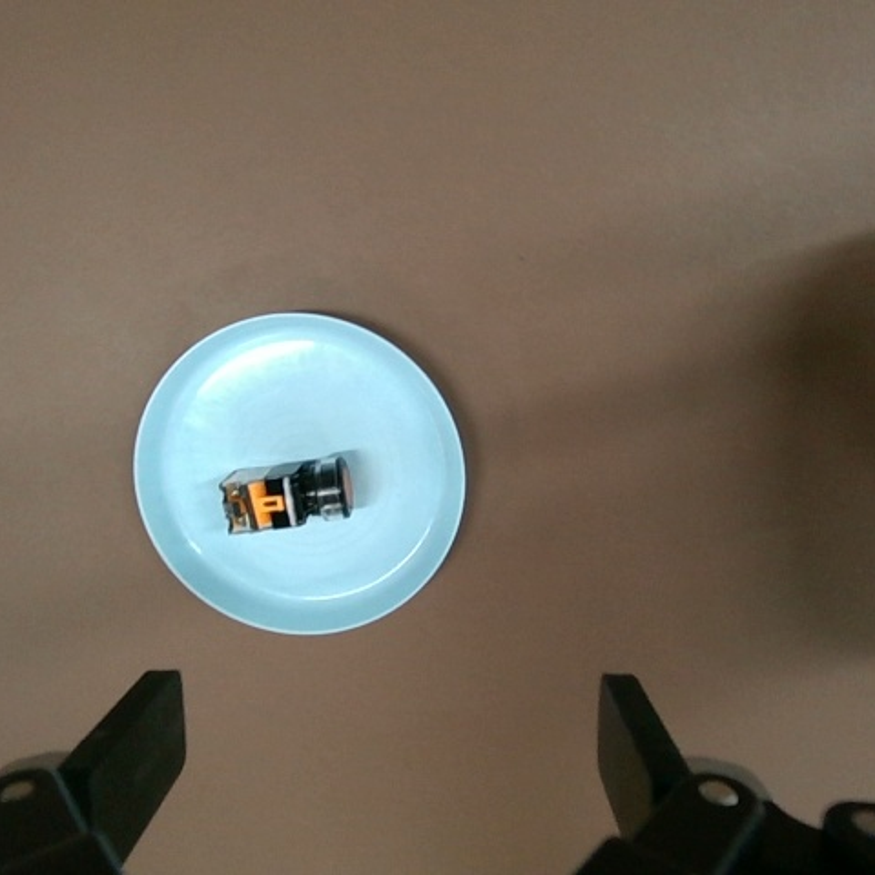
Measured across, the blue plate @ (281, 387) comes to 18.4 cm.
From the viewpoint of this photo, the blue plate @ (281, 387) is 39.5 cm away.
